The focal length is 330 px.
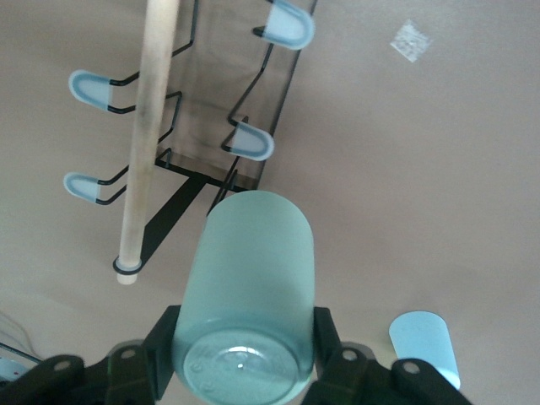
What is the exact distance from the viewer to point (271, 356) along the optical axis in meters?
0.123

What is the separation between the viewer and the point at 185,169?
382 millimetres

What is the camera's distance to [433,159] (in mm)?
339

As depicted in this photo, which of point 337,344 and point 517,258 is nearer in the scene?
point 337,344

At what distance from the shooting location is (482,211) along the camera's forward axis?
0.359 metres

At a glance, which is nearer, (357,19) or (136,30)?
(357,19)

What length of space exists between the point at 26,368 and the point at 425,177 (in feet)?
2.543

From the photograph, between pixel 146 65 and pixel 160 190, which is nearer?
pixel 146 65

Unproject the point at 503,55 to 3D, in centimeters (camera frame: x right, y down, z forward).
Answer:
(20.6, -13.2, 28.8)

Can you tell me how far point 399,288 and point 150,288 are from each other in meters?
0.350

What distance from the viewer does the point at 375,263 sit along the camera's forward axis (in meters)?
0.410

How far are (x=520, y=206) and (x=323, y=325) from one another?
1.089ft

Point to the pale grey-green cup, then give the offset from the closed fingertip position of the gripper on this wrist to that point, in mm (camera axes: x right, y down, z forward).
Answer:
[249, 287], offset (2, -26, -33)

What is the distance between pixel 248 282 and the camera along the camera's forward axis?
0.438 feet

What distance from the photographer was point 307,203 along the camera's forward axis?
1.253 feet

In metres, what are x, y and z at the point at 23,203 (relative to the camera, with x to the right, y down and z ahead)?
(-0.336, 0.000, 0.437)

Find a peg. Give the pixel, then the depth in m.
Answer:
[251, 141], 0.200 m

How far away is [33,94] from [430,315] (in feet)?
1.821

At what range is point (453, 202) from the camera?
359 millimetres
